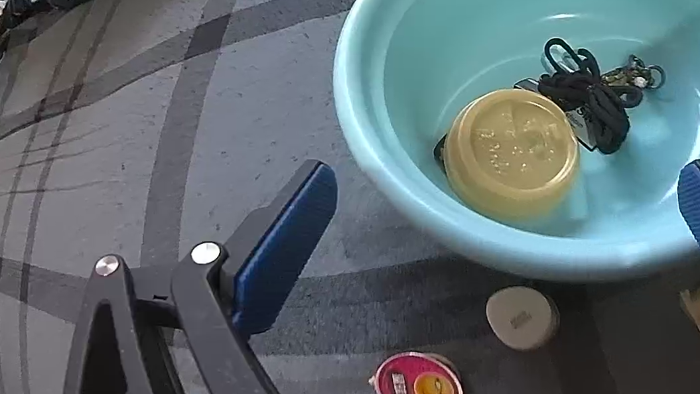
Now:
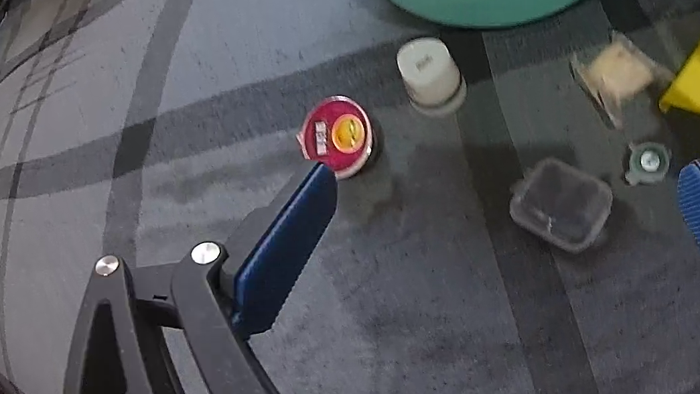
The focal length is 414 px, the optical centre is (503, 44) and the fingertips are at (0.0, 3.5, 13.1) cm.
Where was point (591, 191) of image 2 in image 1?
out of view
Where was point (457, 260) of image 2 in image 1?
out of view
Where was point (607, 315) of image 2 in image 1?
out of view
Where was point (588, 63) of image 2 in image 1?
[698, 298]
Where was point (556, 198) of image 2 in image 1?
out of view
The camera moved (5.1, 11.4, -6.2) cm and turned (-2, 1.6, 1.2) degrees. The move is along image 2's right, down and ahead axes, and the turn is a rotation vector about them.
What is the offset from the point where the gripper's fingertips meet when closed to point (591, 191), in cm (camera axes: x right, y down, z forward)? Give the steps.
Same point in image 1: out of view, so can't triangulate
Estimated depth ≈ 19.6 cm
Right of the camera ≈ 4.4 cm
Down from the camera ≈ 7.4 cm
Offset = (right, down, depth) − fingertips = (4.4, 7.4, 19.6) − (0.0, 3.5, 13.1) = (4.4, 3.9, 6.5) cm
Would the fingertips close on that exact spot? no
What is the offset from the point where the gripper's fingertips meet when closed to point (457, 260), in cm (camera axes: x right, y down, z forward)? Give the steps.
Same point in image 1: out of view, so can't triangulate
Estimated depth ≈ 18.5 cm
Right of the camera ≈ -2.3 cm
Down from the camera ≈ 10.7 cm
Offset = (right, down, depth) − fingertips = (-2.3, 10.7, 18.5) − (0.0, 3.5, 13.1) = (-2.3, 7.2, 5.4) cm
Would the fingertips close on that exact spot? no
